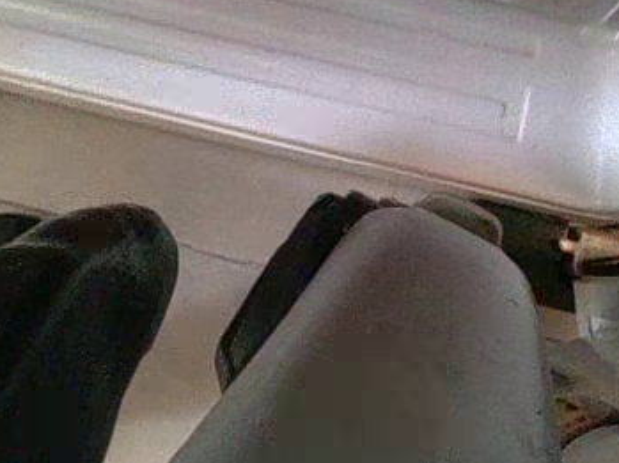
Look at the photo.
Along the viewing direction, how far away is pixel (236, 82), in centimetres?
45.7

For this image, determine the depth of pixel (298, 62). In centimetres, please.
45.0

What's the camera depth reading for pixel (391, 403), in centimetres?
10.6

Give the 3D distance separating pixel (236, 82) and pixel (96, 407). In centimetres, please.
39.0

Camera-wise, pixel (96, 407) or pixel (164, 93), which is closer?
pixel (96, 407)

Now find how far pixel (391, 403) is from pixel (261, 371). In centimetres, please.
2.2

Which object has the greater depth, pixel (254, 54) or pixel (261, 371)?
pixel (254, 54)

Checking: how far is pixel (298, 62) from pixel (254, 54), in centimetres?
2.9

